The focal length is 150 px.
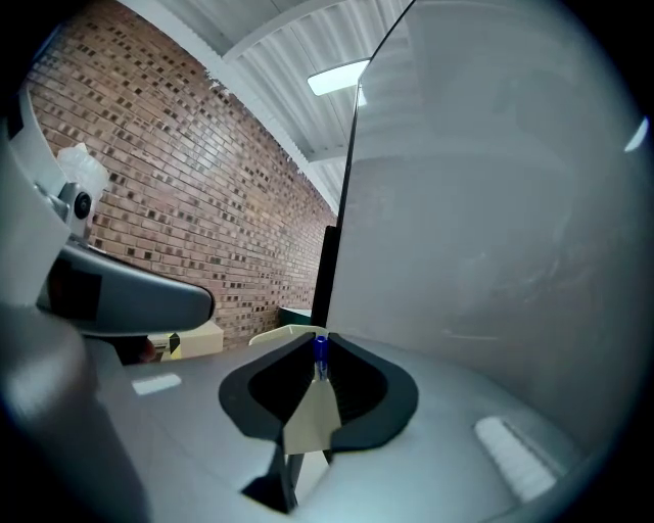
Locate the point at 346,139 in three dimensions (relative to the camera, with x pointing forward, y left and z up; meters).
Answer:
(1.957, -0.303, 1.788)

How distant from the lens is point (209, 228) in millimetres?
1035

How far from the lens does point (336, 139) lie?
6.508 feet

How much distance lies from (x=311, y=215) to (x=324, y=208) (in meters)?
0.553

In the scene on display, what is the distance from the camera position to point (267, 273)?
1.679 metres

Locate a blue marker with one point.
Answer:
(321, 353)

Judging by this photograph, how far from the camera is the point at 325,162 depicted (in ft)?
7.381

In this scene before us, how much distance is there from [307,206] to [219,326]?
6.454 ft

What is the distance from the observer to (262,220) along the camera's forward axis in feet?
5.055

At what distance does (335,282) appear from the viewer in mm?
223

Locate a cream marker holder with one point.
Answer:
(282, 333)

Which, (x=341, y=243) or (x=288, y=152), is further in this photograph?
(x=288, y=152)

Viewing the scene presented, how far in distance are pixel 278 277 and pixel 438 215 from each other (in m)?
1.877

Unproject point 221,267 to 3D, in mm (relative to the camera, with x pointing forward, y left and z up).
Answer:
(1163, 896, -70)

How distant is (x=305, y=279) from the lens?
2.450 meters

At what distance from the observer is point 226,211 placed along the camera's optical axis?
1.150m

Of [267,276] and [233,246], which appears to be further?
[267,276]

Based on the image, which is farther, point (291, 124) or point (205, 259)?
point (291, 124)

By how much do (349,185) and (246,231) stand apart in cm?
139.4
